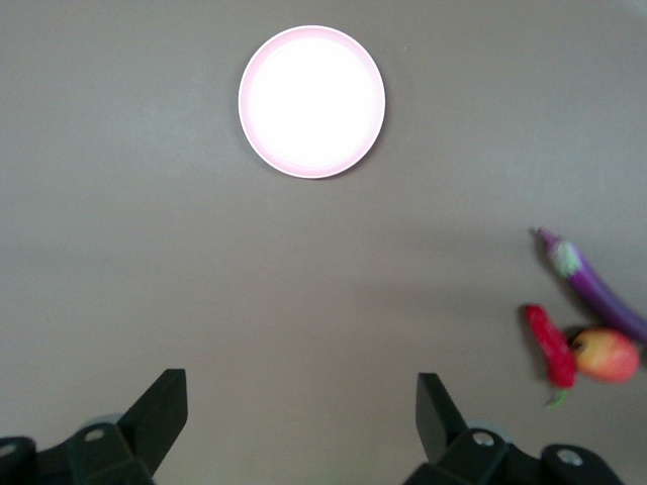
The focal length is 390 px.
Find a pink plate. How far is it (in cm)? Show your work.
Position in the image: (310, 95)
Edge pixels: (311, 26), (311, 178)
Size in the image = 178 − 26 = 152 px
True size ≈ 19.8 cm
Distance = focal length × true size / size in the image = 390 × 19.8 / 152 = 50.8 cm
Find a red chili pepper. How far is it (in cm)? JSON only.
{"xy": [553, 344], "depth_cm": 56.5}
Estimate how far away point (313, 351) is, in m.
0.609
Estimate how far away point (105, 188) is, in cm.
57.4
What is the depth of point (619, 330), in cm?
56.8
